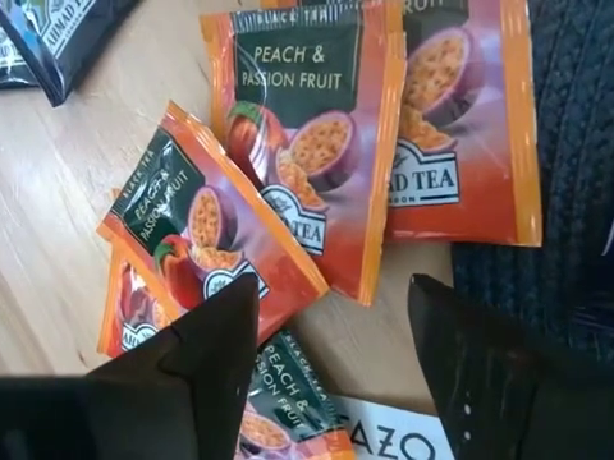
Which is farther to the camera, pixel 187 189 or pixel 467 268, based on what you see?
pixel 187 189

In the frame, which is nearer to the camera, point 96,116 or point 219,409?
point 219,409

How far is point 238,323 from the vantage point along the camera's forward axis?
0.081 meters

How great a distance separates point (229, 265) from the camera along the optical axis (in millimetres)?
133

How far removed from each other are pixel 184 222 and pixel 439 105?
8.7cm

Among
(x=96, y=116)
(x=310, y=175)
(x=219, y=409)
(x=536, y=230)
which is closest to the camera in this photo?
(x=219, y=409)

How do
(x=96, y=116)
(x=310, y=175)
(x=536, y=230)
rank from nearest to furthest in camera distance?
(x=536, y=230) → (x=310, y=175) → (x=96, y=116)

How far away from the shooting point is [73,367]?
0.209 m

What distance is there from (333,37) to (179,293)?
9.8 cm

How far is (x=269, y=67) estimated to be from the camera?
11.8 cm

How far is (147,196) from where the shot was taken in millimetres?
145

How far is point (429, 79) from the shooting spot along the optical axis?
9.9cm

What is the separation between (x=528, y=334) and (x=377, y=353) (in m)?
0.059

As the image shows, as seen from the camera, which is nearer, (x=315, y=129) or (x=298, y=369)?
(x=315, y=129)

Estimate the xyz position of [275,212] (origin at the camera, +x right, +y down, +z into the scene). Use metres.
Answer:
(-0.009, -0.005, 0.124)

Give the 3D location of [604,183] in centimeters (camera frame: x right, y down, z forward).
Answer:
(6.6, -1.0, 9.3)

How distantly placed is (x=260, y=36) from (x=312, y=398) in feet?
0.368

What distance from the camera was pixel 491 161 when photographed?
96 mm

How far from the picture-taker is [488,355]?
0.241 ft

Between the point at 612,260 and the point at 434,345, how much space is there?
4.4 cm

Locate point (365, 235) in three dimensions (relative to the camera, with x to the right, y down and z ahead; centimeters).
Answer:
(1.6, 0.2, 11.3)

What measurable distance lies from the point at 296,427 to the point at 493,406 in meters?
0.086

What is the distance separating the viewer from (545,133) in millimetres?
96
